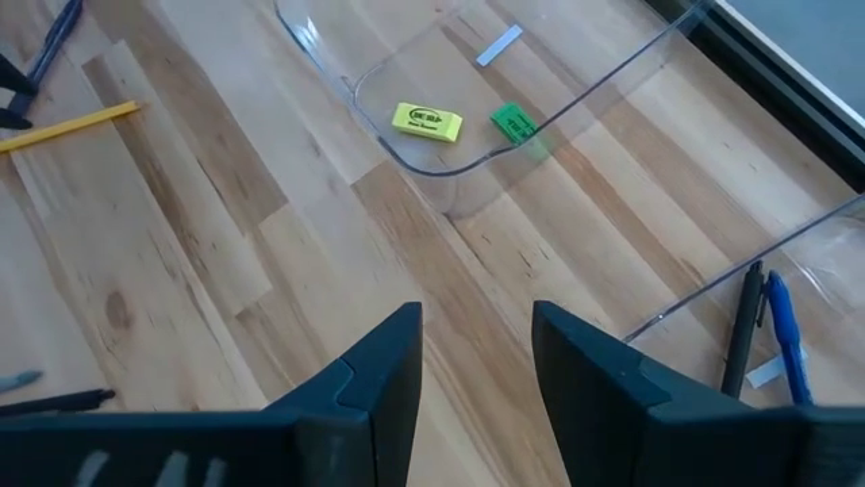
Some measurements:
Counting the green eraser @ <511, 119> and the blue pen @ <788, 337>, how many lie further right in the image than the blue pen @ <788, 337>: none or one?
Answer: None
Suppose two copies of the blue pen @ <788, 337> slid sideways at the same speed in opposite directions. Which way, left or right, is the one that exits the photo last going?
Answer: Left
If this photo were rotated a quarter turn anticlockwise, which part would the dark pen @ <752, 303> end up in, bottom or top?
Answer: Top
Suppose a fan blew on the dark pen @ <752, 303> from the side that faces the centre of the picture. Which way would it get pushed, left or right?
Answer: Right
